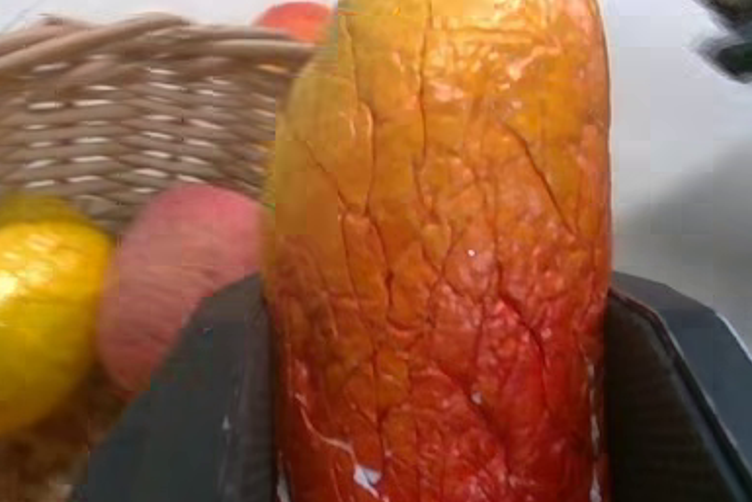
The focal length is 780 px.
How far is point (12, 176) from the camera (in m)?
0.217
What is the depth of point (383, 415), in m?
0.074
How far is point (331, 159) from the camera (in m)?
0.080
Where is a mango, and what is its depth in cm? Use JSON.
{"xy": [444, 292], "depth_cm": 7.5}
